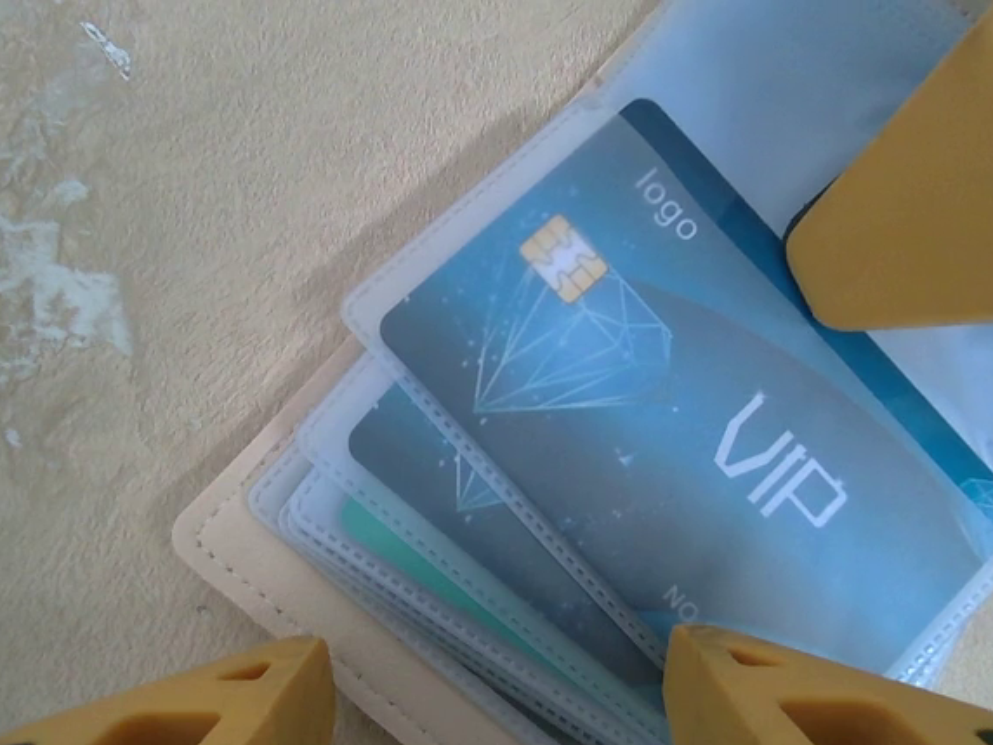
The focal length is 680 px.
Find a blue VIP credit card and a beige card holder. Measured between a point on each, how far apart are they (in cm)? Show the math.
Blue VIP credit card: at (728, 452), depth ≈ 9.9 cm
Beige card holder: at (223, 542), depth ≈ 10.2 cm
Difference in the image plane ≈ 7.7 cm
Depth difference = 10.2 − 9.9 = 0.3 cm
Distance = √(difference in the image plane² + depth difference²) = √(7.7² + 0.3²) = 7.7 cm
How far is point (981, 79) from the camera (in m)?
0.07
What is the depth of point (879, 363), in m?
0.10
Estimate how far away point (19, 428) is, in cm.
10.2
